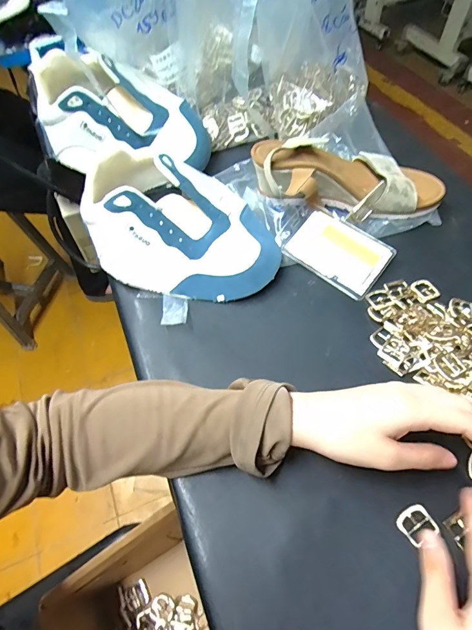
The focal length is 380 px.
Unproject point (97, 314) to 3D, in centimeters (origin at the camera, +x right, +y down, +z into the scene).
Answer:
(-45.6, -0.1, 126.4)

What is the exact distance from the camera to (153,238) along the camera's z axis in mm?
428

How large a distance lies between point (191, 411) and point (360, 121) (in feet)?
1.427

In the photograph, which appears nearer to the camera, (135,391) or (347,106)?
(135,391)

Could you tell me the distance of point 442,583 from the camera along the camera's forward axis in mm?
259

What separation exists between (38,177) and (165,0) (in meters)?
0.287

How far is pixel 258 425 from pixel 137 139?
40.8 cm

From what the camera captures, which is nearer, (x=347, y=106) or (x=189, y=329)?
(x=189, y=329)

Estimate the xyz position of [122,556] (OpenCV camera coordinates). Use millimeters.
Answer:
(-111, 236, 375)

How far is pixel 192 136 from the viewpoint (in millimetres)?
532

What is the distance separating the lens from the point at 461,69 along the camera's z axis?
6.012ft

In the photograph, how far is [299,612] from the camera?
27.9cm

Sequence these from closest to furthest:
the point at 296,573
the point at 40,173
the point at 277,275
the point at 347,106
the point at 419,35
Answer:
the point at 296,573
the point at 277,275
the point at 347,106
the point at 40,173
the point at 419,35

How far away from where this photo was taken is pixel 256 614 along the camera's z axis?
283mm

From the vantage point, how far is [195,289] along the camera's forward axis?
438mm

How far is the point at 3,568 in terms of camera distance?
89.4 cm

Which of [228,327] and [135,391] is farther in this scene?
[228,327]

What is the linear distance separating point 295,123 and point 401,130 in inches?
6.86

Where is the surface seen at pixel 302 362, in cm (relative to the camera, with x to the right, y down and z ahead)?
(6.9, 4.9, 39.6)

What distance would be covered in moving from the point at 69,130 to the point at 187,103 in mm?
169

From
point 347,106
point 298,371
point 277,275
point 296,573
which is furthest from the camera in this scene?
point 347,106

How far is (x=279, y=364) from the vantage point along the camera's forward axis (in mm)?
399

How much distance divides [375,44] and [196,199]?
7.343ft
